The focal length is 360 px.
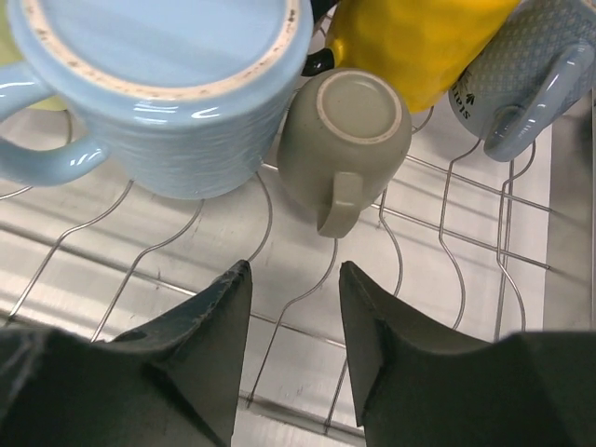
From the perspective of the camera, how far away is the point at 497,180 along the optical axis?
0.950 ft

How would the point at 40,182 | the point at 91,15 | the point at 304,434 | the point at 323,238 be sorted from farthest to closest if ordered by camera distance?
the point at 323,238, the point at 304,434, the point at 40,182, the point at 91,15

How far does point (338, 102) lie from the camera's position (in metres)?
0.164

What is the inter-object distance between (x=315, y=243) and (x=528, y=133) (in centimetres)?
13.7

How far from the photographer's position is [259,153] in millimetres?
170

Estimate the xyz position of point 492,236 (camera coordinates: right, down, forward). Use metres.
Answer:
(0.146, 0.007, 0.272)

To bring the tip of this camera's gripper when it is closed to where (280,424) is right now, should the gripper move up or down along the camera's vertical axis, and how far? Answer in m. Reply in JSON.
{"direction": "down", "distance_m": 0.094}

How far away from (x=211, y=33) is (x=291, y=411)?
193 mm

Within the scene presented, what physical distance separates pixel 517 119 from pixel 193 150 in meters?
0.175

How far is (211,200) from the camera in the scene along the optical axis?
0.778 ft

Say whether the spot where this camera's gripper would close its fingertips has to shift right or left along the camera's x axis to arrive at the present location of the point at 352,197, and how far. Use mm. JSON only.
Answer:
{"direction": "right", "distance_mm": 25}

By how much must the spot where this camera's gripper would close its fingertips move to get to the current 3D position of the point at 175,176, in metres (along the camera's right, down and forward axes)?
(-0.051, -0.039, 0.003)

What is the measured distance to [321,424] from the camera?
20.7cm

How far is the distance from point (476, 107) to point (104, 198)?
23.8 centimetres

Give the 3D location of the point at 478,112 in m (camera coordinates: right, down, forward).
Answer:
(0.112, -0.072, 0.226)

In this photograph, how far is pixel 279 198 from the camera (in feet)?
0.810

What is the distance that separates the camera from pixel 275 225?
24.0 centimetres

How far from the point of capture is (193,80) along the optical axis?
4.46 inches

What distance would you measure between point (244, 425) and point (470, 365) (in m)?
0.188

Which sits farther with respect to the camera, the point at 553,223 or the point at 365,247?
the point at 553,223

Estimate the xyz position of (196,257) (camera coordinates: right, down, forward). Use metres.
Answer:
(-0.064, 0.019, 0.223)

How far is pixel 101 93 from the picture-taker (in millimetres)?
109

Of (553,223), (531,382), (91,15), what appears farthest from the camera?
(553,223)

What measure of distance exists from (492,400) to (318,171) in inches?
5.33

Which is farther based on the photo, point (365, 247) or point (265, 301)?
point (365, 247)

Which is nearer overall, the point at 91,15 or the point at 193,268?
the point at 91,15

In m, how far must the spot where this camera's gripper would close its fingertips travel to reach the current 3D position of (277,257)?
0.085
